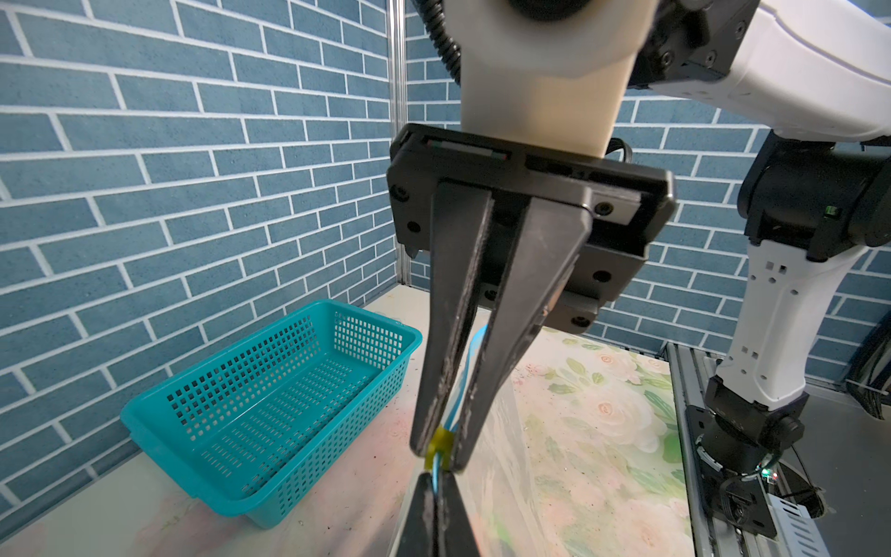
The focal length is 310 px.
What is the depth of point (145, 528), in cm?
38.1
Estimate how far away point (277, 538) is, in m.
0.373
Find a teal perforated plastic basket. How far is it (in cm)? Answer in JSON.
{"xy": [270, 400], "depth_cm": 54.9}
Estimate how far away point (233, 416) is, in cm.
50.8
